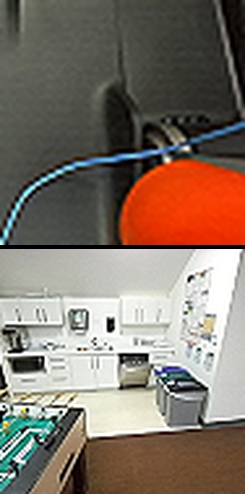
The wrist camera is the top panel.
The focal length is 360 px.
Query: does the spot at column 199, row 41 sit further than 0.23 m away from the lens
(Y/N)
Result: Y
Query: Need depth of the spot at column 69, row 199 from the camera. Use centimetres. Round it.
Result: approximately 40 cm
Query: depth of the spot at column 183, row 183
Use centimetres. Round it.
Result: approximately 18 cm
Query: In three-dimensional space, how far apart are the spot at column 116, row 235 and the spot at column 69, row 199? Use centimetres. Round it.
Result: approximately 7 cm
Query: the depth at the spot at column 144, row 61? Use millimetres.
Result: approximately 499 mm
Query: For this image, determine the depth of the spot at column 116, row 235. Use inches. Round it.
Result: approximately 16 in
